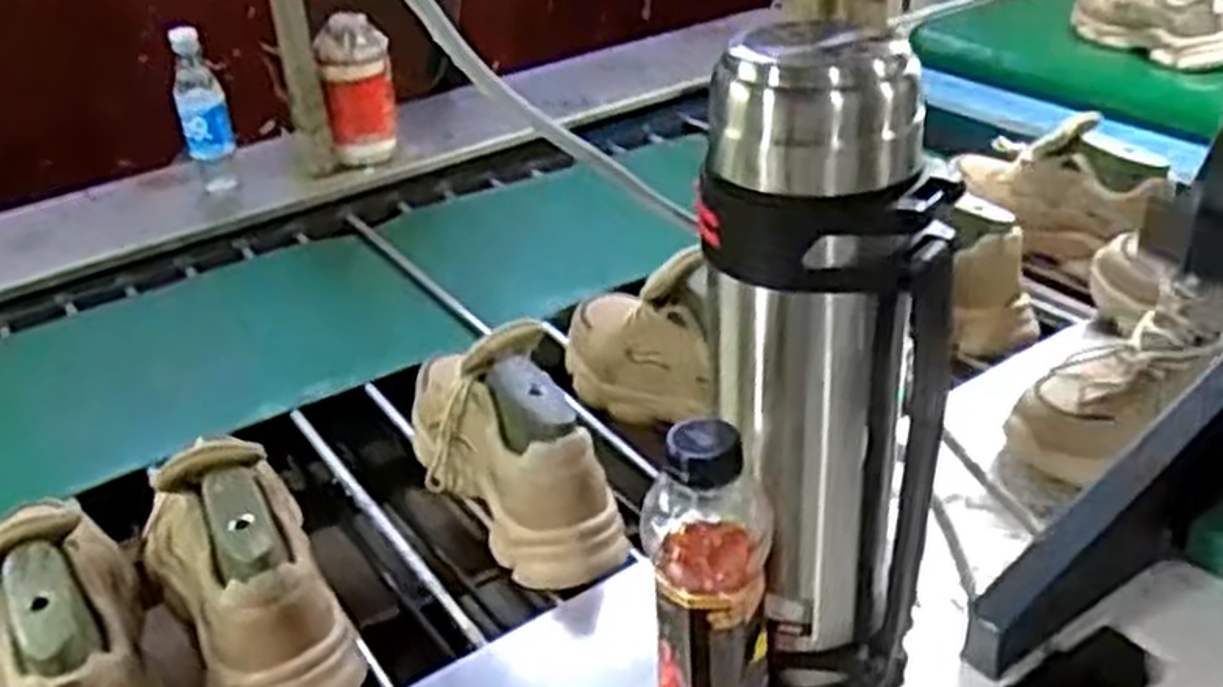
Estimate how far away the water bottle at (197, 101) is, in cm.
142.5
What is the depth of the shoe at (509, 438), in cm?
89.7
